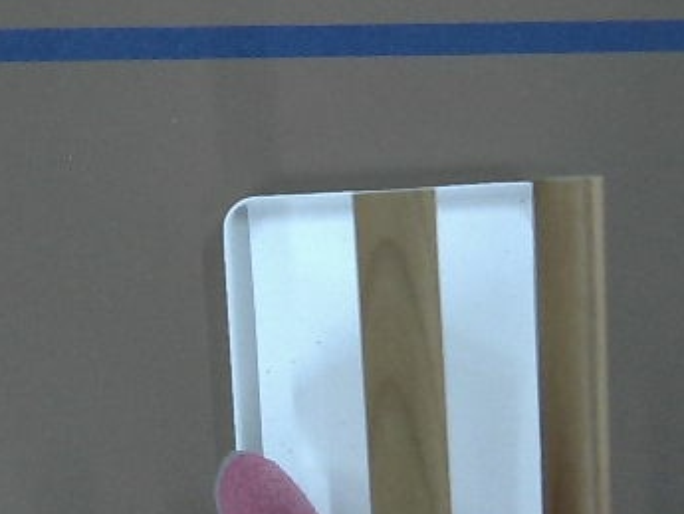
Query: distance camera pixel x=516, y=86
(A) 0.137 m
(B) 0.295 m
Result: (B) 0.295 m
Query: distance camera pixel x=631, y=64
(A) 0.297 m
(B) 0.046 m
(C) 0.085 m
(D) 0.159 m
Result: (A) 0.297 m
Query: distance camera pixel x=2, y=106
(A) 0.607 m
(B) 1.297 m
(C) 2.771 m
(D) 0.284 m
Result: (D) 0.284 m
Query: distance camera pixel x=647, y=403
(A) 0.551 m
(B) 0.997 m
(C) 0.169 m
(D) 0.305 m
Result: (D) 0.305 m
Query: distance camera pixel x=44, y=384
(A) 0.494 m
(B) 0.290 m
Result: (B) 0.290 m
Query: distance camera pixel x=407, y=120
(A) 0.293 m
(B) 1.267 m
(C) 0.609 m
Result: (A) 0.293 m
